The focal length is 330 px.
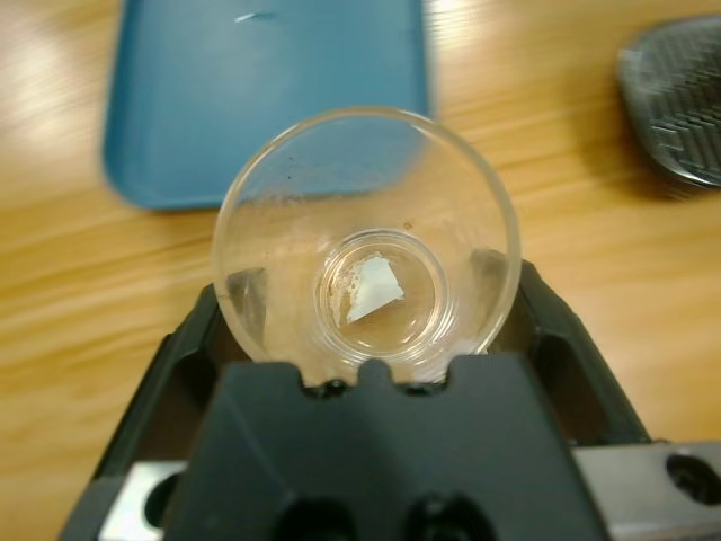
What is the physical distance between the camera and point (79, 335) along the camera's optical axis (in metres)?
0.167

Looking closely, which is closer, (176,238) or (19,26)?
(176,238)

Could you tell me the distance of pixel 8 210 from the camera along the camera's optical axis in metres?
0.180

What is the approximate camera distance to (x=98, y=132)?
0.601 ft

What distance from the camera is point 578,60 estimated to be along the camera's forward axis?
0.172 meters

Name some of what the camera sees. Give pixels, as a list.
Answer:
- glass (366, 241)

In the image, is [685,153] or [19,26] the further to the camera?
[19,26]

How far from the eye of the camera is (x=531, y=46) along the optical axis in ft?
0.574

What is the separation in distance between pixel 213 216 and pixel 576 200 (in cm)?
18.1

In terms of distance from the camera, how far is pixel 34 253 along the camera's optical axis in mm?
175

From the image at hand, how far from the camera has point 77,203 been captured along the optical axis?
178mm

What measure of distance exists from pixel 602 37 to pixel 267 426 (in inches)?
9.55

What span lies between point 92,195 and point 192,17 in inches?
4.60

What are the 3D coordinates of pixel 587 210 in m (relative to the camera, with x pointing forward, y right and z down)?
(0.161, 0.106, -0.040)

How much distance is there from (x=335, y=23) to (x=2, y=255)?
0.728ft

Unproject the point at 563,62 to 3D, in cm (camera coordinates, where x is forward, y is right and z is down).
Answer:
(17.3, 10.2, -12.0)

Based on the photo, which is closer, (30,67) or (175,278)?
(175,278)

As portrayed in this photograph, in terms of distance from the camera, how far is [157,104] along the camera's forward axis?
0.183 meters
